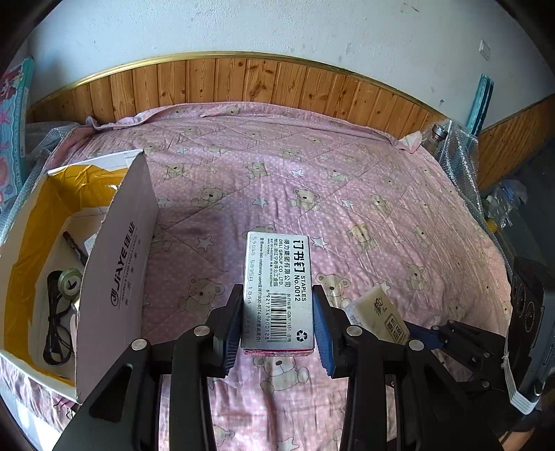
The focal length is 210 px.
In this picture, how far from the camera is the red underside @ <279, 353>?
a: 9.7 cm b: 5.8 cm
a
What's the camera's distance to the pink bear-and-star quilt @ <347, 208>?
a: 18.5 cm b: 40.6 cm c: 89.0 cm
b
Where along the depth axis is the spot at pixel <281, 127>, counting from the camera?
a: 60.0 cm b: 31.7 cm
a
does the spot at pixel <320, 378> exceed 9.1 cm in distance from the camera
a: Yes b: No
a
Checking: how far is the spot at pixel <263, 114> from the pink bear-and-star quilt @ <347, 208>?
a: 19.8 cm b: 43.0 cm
b
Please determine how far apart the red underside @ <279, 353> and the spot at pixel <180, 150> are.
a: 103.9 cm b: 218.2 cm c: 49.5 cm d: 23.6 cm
c
